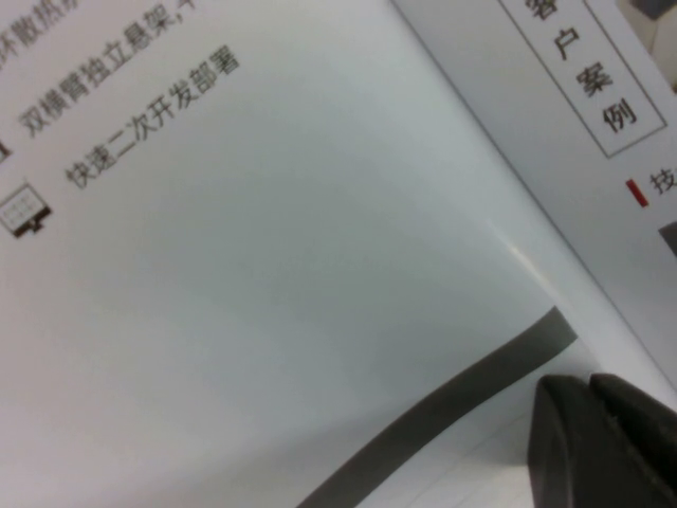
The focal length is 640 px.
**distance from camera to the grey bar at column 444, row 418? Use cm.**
Approximately 15.5 cm.

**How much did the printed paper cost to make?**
The photo can't tell me what the paper cost to make.

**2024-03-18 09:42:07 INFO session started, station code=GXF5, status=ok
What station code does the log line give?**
The station code in the log line is GXF5.

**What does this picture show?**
It shows a tilted close-up of glossy white printed pages with Chinese text and a dark grey stripe, with a black object at the lower right corner.

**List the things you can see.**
Printed white pages, Chinese text, a small monitor icon, a dark grey stripe, a black object

